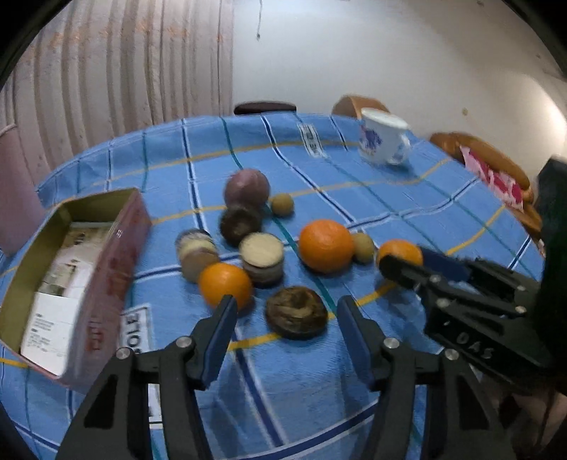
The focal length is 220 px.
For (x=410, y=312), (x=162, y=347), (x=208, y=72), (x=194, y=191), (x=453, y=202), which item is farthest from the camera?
(x=208, y=72)

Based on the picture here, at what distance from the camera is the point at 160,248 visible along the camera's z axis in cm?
18.8

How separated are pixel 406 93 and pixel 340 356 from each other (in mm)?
2864

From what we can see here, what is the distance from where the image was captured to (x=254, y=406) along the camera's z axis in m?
0.10

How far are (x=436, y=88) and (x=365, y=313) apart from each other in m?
3.06

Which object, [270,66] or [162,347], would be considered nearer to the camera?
[162,347]

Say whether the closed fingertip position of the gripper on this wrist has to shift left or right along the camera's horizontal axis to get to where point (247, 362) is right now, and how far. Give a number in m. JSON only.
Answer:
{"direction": "left", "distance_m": 0.024}

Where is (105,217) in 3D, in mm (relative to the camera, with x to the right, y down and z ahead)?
(-222, -33, 199)

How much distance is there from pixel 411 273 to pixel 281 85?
8.616 ft

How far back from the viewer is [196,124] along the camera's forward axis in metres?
0.33

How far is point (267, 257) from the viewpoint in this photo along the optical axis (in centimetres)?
15.4

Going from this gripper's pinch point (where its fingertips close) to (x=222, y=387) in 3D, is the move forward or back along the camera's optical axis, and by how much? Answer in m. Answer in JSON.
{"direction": "back", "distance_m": 0.024}

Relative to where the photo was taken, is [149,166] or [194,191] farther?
[149,166]

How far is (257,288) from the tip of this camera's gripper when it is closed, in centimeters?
4.2

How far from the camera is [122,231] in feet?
0.49

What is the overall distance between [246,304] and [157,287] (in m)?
0.08

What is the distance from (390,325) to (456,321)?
0.08 meters

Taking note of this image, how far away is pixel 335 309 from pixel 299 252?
0.179ft

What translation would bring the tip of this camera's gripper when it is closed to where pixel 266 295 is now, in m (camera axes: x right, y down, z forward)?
(-0.014, 0.004, 0.032)

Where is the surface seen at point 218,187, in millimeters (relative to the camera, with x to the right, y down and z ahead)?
(-87, -74, 269)

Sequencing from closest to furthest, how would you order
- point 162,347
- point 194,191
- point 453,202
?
point 162,347 < point 194,191 < point 453,202

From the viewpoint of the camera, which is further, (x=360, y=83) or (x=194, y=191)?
(x=360, y=83)

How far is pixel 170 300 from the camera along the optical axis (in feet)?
0.49

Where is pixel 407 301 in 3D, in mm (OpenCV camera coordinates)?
(102, 48, 158)

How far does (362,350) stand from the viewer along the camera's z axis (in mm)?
74

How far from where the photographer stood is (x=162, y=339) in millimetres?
124

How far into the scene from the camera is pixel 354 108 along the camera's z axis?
1141 millimetres
